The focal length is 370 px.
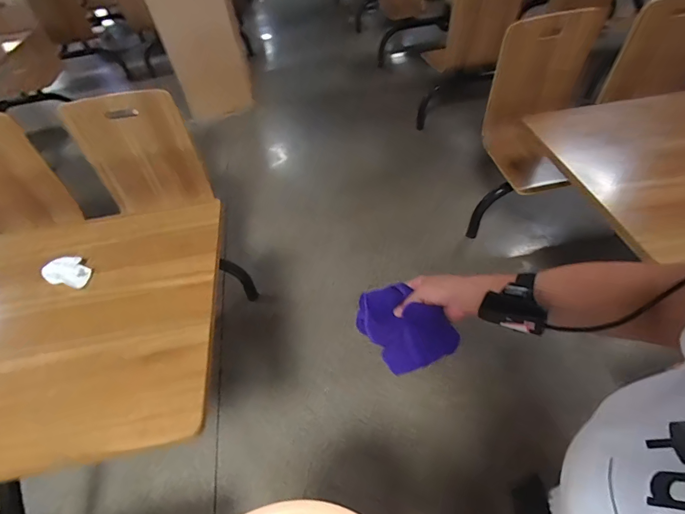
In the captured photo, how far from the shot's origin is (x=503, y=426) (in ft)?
3.94

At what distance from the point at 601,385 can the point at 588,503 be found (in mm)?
1112

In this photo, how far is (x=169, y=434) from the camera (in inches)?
22.63

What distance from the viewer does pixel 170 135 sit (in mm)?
1247

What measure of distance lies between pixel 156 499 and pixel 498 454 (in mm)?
1076

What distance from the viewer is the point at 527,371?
1.20 meters

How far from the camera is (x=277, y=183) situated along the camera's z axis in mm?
2054

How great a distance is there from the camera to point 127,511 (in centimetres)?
112.0

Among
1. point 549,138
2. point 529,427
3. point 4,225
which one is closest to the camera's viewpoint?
point 549,138

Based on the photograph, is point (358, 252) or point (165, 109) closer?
point (165, 109)

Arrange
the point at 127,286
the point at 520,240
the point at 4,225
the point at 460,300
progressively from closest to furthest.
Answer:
the point at 460,300 < the point at 127,286 < the point at 4,225 < the point at 520,240

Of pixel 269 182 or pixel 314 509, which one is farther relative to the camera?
pixel 269 182

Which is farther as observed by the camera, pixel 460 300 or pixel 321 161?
pixel 321 161

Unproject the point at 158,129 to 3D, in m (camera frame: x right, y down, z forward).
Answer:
(-0.614, -0.426, 1.229)

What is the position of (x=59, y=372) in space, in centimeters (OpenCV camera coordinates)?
(-50.1, 20.4, 65.2)

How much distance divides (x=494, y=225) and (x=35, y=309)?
1672 mm

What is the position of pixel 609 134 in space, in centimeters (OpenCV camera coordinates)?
(72.7, -33.3, 100.1)

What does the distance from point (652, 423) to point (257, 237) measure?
1.92 meters

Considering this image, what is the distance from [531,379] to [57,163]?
9.302ft

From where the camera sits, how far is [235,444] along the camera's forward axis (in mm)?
1206

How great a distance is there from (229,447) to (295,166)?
145.7cm

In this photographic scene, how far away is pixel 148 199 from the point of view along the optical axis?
137.3cm

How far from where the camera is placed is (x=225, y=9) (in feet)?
7.60
